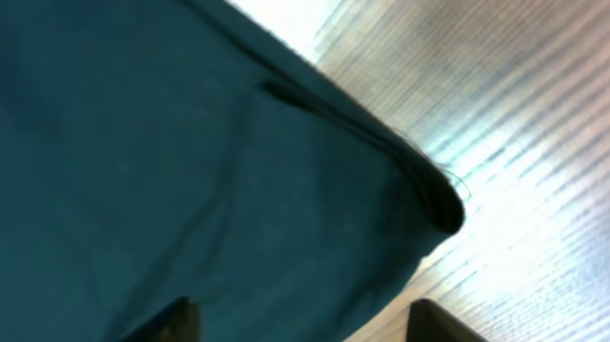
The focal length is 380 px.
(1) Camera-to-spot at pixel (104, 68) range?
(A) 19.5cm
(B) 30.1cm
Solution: A
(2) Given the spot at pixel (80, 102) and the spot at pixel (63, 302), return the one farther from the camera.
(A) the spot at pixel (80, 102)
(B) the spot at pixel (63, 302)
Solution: B
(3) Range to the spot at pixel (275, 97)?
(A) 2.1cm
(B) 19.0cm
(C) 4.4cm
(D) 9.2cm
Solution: B
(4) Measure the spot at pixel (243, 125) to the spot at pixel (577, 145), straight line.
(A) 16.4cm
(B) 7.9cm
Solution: A
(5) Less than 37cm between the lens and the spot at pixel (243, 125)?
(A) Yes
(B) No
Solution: A
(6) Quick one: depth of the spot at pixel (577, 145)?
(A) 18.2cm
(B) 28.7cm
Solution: A
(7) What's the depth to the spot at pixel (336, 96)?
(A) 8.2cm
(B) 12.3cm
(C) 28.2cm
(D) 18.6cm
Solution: D
